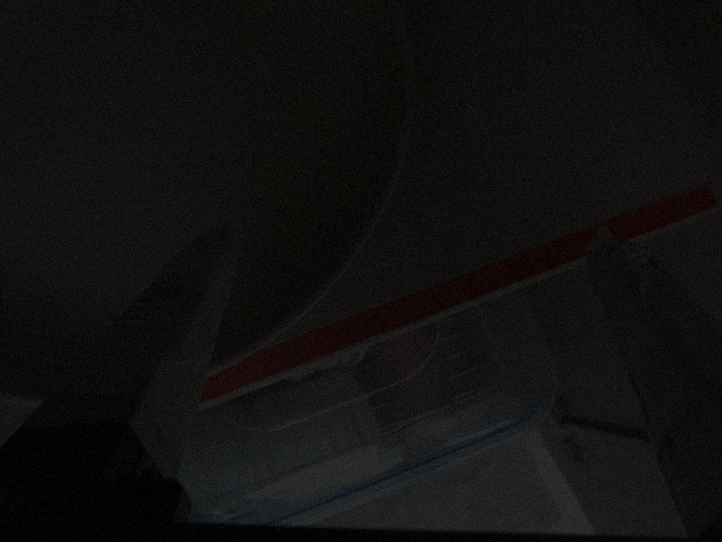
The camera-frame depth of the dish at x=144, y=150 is 19.9 cm.
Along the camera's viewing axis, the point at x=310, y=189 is 18.2 cm out.
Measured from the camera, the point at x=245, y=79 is 20.0 cm away.
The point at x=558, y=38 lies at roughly 19.4 cm from the camera.
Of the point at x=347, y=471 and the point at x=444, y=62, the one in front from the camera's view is the point at x=444, y=62.
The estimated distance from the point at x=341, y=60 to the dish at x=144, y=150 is 8.7 cm.
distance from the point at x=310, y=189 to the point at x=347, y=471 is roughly 24.0 cm
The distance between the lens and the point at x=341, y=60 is 18.4 cm.
